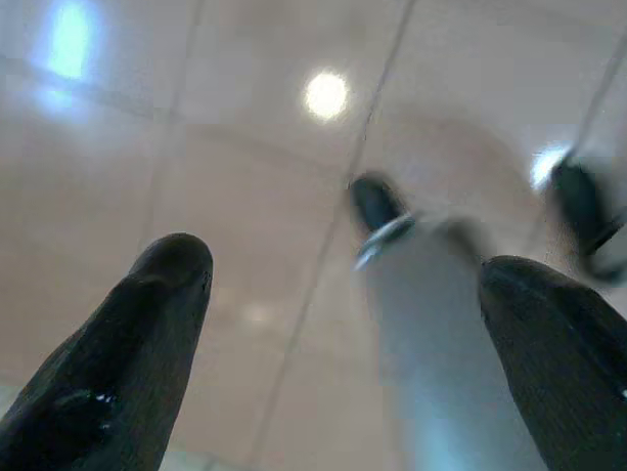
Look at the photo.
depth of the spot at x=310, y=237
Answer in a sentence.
Along the camera's viewing axis, the spot at x=310, y=237 is 659 millimetres out.
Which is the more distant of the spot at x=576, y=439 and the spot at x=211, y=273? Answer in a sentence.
Of the two, the spot at x=576, y=439 and the spot at x=211, y=273, the farther is the spot at x=211, y=273.
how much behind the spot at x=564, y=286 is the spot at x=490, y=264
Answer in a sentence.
The spot at x=490, y=264 sits deeper in the scene than the spot at x=564, y=286, by 23 millimetres.
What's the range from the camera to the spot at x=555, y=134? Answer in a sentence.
The photo places the spot at x=555, y=134 at a depth of 582 millimetres.
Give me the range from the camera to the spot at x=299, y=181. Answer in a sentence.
Looking through the camera, the spot at x=299, y=181 is about 644 millimetres away.
